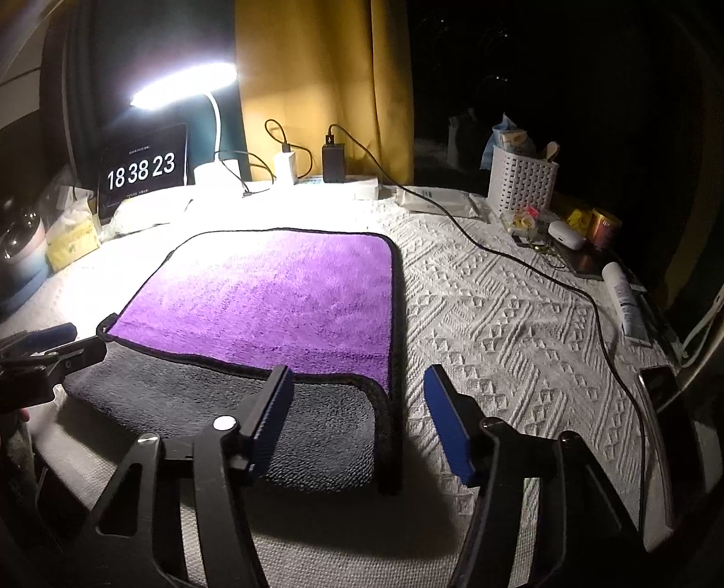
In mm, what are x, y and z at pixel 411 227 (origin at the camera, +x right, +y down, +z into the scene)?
(73, -95, 378)

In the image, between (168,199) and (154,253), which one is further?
(168,199)

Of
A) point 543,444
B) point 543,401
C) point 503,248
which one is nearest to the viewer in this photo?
point 543,444

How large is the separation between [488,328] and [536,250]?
19.6 cm

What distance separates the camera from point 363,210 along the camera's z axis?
42.4cm

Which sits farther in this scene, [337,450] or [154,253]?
[154,253]

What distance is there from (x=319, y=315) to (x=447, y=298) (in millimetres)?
121

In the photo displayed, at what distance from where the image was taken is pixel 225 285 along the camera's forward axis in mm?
268

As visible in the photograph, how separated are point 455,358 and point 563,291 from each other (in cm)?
18.3

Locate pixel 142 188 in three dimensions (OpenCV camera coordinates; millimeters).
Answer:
(-464, -229, 433)

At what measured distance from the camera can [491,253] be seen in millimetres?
325

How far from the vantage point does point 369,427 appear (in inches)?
5.43

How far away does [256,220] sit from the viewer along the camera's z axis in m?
0.397

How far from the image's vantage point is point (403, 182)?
20.34 inches

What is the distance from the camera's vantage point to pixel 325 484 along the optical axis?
112mm

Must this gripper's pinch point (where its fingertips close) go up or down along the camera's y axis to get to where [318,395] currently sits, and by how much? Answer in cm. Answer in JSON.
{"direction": "down", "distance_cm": 2.6}

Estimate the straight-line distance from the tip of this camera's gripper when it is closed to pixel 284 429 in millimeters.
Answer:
61

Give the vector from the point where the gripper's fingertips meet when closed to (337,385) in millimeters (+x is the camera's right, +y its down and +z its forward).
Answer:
(-15, 21, 43)

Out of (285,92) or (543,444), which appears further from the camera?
(285,92)

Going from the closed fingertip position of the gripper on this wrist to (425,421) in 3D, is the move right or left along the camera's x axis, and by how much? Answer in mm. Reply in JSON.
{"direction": "right", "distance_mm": 42}

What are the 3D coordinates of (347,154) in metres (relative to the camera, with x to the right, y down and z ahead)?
(-0.021, -0.262, 0.474)

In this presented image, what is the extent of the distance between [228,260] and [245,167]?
1.047 ft

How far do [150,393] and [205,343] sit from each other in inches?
2.60

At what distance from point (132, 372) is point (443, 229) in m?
0.398

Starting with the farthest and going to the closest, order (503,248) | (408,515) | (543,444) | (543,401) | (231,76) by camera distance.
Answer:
(231,76) > (503,248) > (543,401) > (408,515) > (543,444)

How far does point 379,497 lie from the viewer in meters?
0.126

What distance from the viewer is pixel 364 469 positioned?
114mm
